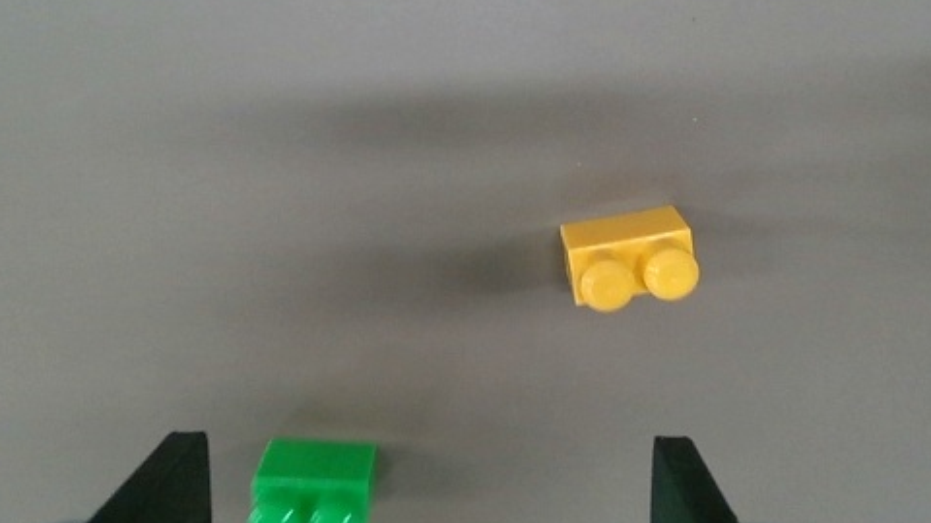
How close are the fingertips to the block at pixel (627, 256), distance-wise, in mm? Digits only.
226
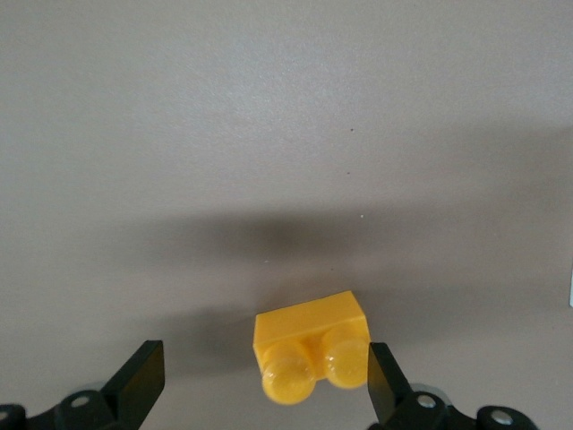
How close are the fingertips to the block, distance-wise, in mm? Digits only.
30
